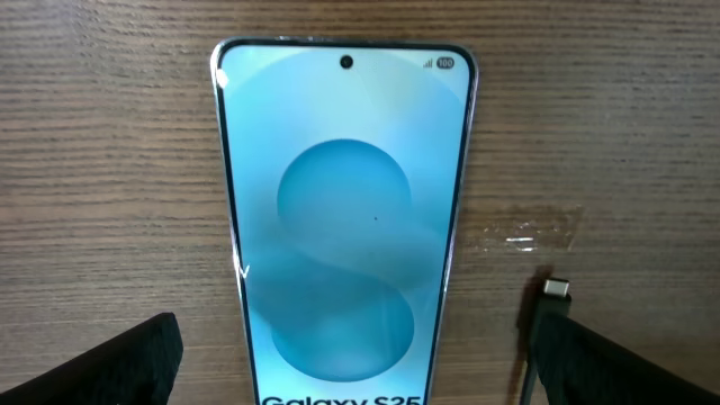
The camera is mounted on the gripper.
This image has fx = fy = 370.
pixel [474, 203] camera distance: 0.126 m
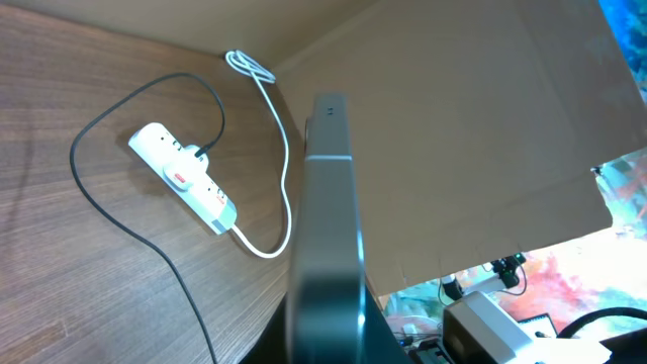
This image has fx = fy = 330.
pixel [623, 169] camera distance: 2.018 m
